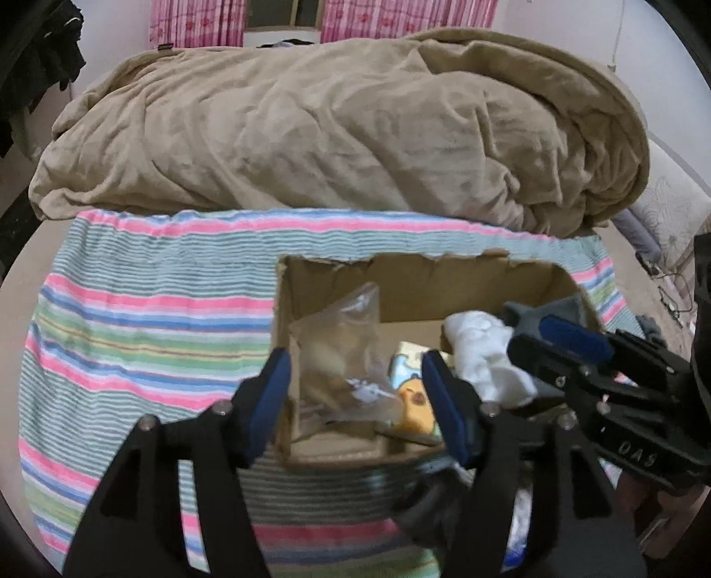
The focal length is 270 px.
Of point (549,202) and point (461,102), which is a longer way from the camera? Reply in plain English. I think point (549,202).
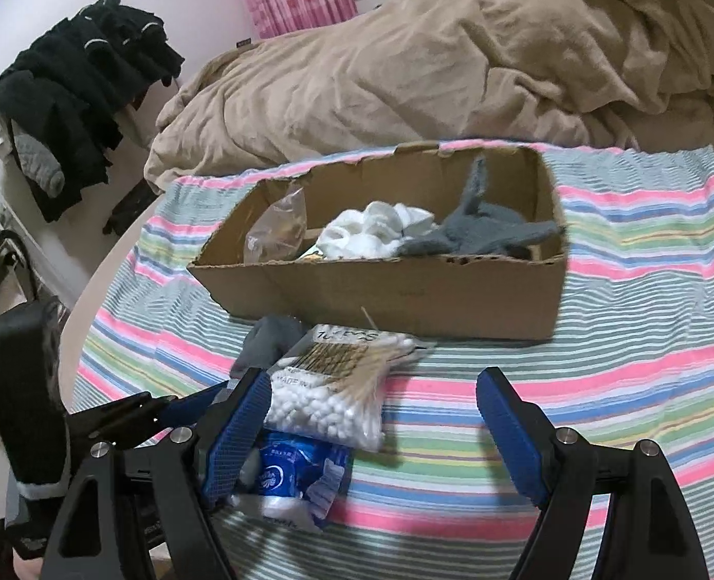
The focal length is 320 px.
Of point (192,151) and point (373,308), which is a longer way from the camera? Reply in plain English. I think point (192,151).
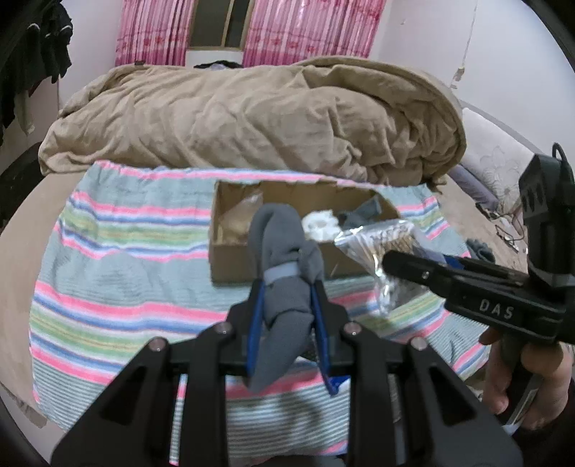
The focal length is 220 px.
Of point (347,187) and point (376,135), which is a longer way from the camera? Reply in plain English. I think point (376,135).
